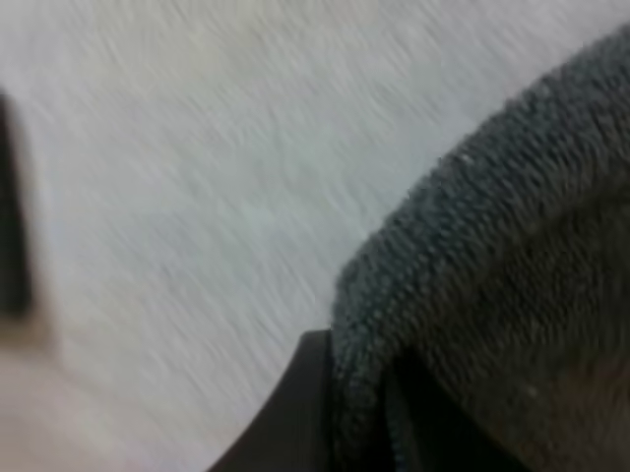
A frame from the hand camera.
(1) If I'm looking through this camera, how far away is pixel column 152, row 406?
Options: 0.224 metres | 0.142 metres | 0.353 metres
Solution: 0.353 metres
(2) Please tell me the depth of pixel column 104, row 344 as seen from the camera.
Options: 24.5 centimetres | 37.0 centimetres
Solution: 37.0 centimetres
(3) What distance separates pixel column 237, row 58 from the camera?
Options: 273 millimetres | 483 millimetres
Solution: 273 millimetres
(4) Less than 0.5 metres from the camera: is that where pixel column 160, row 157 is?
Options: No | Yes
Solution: Yes
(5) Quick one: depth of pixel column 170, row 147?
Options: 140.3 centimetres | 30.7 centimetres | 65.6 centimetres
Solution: 30.7 centimetres
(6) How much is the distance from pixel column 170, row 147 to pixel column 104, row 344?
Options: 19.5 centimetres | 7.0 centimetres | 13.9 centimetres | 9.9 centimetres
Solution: 13.9 centimetres
